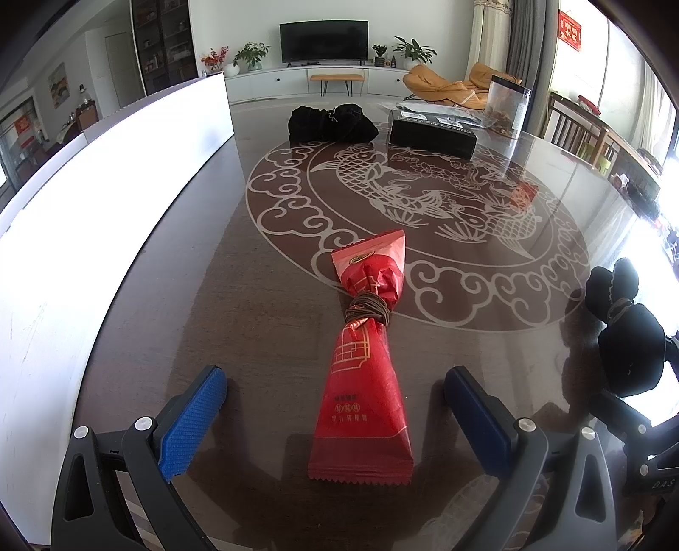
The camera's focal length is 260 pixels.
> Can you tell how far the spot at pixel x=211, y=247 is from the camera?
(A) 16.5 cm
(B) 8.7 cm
A
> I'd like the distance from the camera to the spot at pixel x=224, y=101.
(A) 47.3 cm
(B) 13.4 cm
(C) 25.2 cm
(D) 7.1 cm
C
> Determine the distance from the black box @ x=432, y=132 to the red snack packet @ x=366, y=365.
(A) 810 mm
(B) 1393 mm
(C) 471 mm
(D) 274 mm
D
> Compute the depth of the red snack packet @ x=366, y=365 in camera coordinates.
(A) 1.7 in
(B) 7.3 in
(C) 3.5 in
C
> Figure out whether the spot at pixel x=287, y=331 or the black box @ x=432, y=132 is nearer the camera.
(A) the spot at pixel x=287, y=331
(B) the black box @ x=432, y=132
A
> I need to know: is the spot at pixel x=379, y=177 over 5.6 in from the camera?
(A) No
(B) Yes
B
